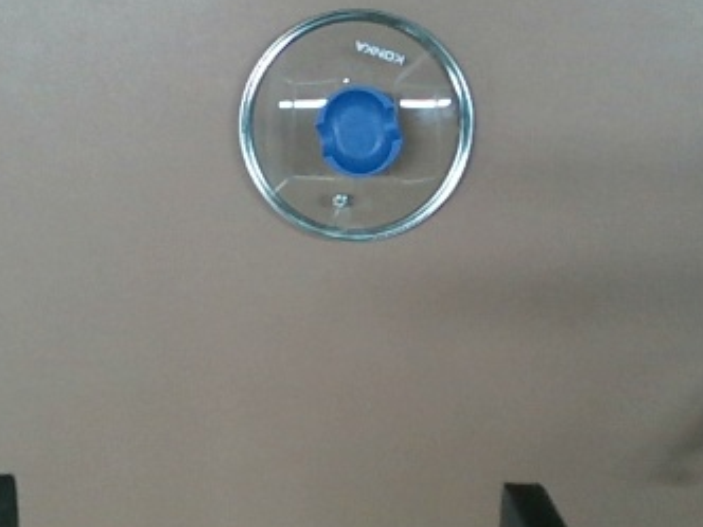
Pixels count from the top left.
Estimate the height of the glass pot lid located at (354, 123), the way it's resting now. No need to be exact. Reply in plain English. As it sits, the glass pot lid located at (354, 123) is 2 inches tall.
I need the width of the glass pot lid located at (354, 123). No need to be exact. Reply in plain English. The span of the glass pot lid located at (354, 123) from edge to edge is 7 inches.
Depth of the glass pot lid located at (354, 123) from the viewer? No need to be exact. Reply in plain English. From the viewpoint of this photo, the glass pot lid located at (354, 123) is 22 inches away.
